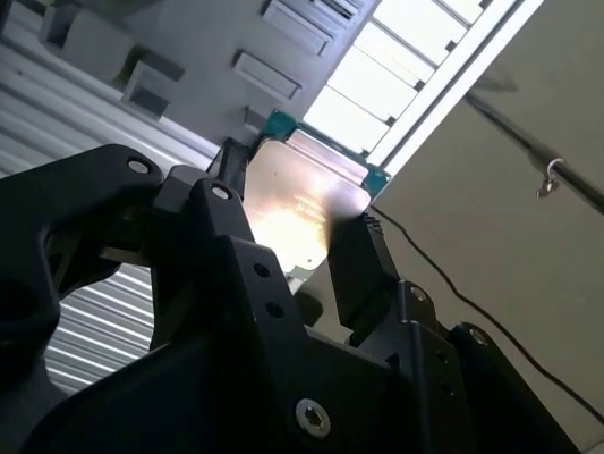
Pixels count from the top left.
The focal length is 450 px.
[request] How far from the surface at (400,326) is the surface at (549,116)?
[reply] 56.7 inches
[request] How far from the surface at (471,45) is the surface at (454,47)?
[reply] 0.6 inches
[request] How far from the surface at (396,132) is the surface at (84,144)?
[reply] 11.5 inches
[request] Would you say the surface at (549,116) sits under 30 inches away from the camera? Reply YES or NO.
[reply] NO
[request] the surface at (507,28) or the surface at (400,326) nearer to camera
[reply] the surface at (400,326)
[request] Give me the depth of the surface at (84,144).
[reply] 16.1 inches
